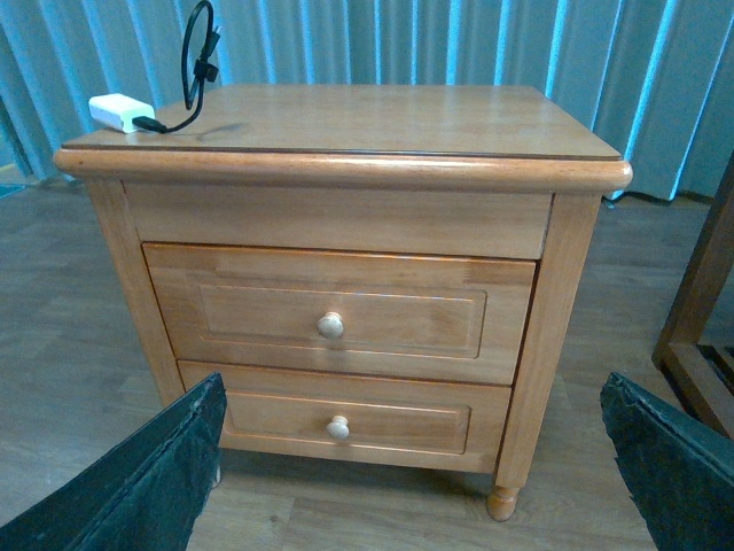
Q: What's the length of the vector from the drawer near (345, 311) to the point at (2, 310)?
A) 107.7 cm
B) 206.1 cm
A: A) 107.7 cm
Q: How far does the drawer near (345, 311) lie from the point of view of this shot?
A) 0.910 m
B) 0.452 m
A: B) 0.452 m
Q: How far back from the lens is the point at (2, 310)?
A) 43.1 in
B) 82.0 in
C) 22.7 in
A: A) 43.1 in
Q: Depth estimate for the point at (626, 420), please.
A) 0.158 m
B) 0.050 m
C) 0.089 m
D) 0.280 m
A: C) 0.089 m
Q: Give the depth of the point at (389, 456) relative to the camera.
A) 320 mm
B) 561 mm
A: B) 561 mm
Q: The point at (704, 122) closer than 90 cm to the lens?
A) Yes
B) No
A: B) No
